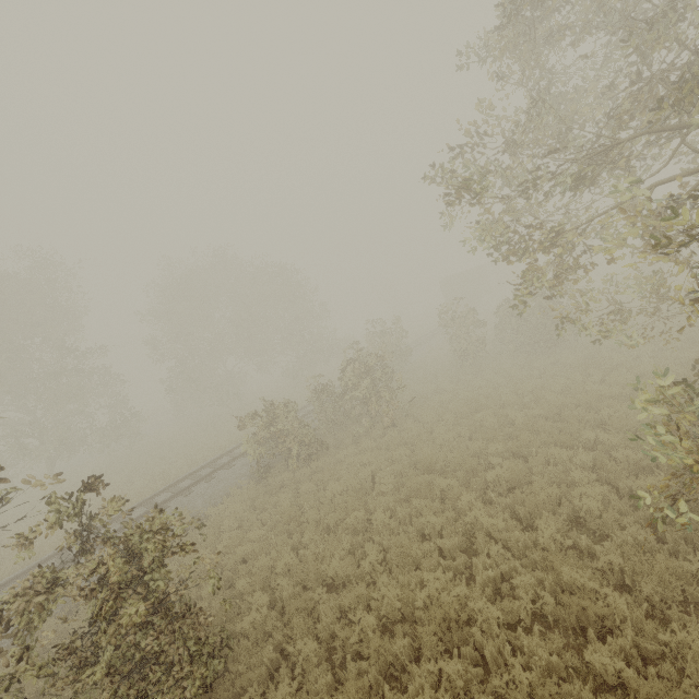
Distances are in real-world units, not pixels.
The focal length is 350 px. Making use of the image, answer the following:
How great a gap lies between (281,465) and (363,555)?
274 inches

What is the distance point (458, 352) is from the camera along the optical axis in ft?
65.1

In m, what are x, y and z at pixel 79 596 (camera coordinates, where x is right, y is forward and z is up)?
(-3.60, 4.66, -3.30)

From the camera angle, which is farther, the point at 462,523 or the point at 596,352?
the point at 596,352

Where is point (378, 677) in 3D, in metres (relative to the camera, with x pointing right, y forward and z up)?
(0.46, 5.58, -5.24)

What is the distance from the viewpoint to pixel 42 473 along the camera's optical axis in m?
33.2

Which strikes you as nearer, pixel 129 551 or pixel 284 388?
pixel 129 551

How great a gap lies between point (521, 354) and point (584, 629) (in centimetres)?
1570

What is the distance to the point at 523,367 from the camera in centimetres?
1816

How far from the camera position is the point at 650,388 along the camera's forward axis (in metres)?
10.6

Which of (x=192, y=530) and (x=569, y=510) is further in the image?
(x=192, y=530)

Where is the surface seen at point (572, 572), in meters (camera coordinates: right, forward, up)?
(3.69, 5.77, -3.69)

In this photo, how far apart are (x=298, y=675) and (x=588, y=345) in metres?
17.5

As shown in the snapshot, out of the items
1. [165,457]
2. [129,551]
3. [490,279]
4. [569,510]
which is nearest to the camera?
[129,551]

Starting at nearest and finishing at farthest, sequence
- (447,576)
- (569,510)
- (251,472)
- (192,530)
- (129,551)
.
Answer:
(129,551) → (447,576) → (569,510) → (192,530) → (251,472)

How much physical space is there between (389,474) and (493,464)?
3291 mm

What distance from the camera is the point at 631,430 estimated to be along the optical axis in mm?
9773

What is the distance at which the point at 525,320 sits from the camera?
19.1 metres

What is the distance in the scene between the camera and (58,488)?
2386cm

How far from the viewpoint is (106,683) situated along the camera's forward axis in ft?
15.5

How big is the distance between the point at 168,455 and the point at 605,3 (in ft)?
91.3

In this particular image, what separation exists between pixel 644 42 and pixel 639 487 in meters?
8.45

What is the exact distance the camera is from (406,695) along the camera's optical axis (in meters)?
5.19
